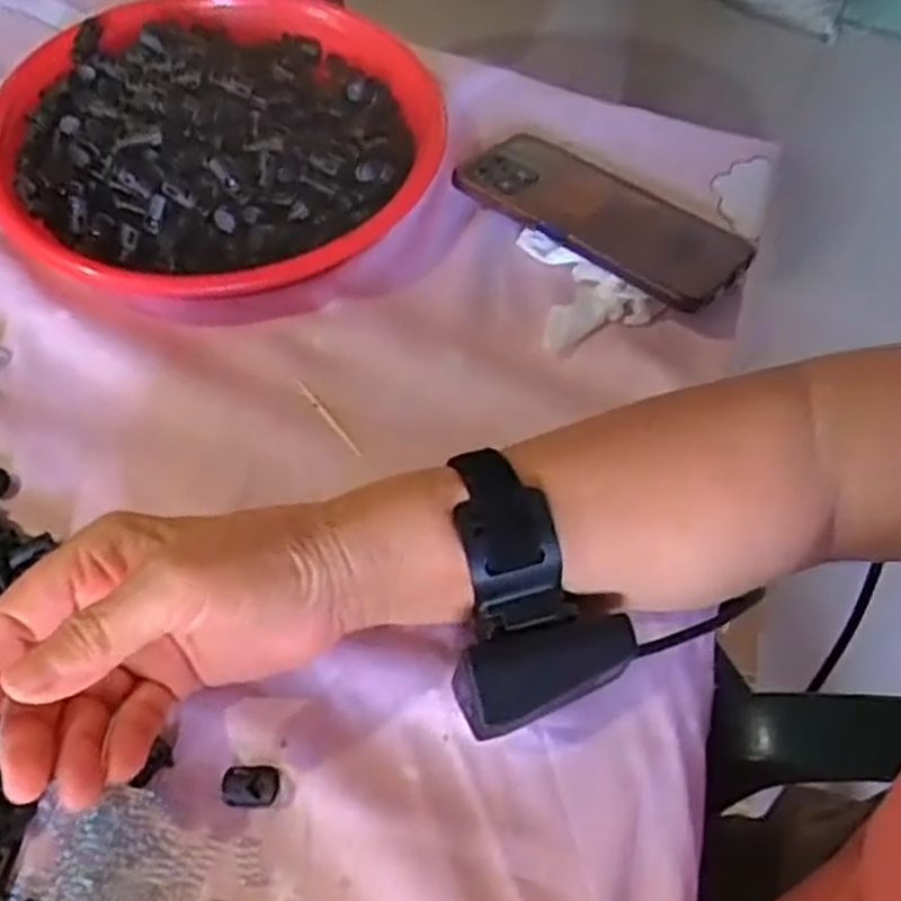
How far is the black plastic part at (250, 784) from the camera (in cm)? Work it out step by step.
Opposite edges: (220, 786), (280, 786)
Physical size across the view ≈ 2.3 cm
Size in the image = 280 - 220 = 60 px
Focal length ≈ 870 px
Depth = focal length · physical size / size in the image = 870 · 2.3 / 60 = 33.3 cm
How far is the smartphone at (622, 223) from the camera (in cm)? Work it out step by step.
Opposite edges: (472, 157), (732, 284)
Physical size across the view ≈ 16.3 cm
Size in the image = √((732 - 472)² + (284 - 157)²) = 289 px
Depth = focal length · physical size / size in the image = 870 · 16.3 / 289 = 49.1 cm
